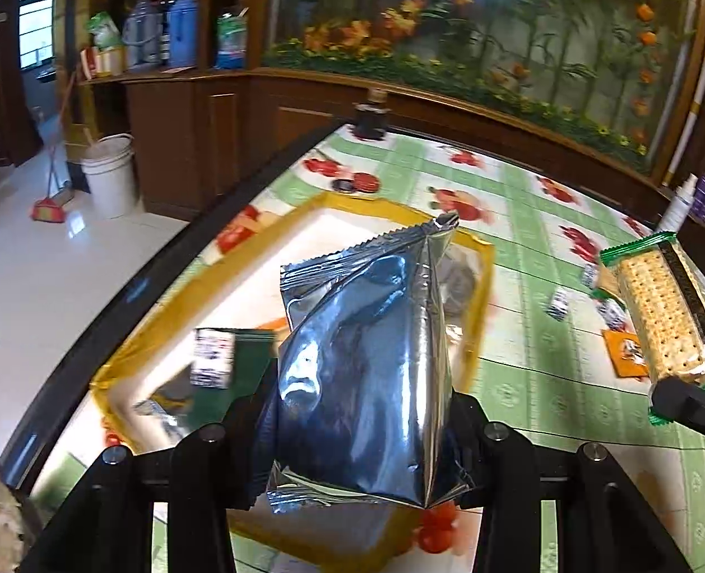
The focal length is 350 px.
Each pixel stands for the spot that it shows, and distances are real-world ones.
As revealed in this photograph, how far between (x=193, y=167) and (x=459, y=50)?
119.8 centimetres

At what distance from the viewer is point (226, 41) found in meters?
1.097

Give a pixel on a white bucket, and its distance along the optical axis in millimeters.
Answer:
(110, 175), 1368 millimeters

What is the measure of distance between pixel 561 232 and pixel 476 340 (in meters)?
0.341

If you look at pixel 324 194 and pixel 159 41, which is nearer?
pixel 324 194

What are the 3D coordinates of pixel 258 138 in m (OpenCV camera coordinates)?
(-0.411, -0.638, 1.366)

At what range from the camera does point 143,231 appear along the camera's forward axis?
4.848 ft

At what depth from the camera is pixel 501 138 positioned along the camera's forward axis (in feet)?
3.715

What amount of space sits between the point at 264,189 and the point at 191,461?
0.348 meters

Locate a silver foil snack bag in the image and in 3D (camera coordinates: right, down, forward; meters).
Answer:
(365, 374), at (0.003, 0.021, 0.080)

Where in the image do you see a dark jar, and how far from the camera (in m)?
[370, 119], 0.566 m

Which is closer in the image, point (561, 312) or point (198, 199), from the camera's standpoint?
point (561, 312)

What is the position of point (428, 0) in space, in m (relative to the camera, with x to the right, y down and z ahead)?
(0.274, -1.024, 0.907)

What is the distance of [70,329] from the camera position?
1.011 meters

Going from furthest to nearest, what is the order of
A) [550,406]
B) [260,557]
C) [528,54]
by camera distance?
[528,54], [550,406], [260,557]

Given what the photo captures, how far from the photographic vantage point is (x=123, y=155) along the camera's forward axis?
1.365 meters

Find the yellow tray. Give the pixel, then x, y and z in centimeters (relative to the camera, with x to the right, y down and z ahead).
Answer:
(404, 215), at (5.0, -6.9, 32.9)

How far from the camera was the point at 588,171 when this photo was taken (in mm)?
1099

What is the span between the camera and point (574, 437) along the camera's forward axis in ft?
0.690

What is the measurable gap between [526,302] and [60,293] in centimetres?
166.3

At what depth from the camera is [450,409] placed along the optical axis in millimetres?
84
